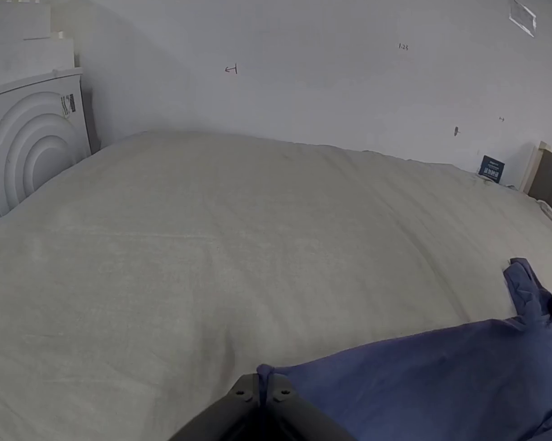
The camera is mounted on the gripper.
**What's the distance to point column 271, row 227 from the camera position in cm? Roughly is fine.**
Around 38cm.

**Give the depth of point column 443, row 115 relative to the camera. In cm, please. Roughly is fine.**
Around 93cm.

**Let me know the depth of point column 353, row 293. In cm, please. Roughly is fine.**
Around 28cm.

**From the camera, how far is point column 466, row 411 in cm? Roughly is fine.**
Around 14cm.

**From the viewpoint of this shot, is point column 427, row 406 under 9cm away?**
Nope.

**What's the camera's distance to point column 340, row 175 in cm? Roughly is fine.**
Around 62cm.

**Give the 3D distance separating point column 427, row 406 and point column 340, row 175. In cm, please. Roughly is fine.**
Around 54cm.

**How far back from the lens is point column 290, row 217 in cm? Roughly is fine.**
Around 41cm.

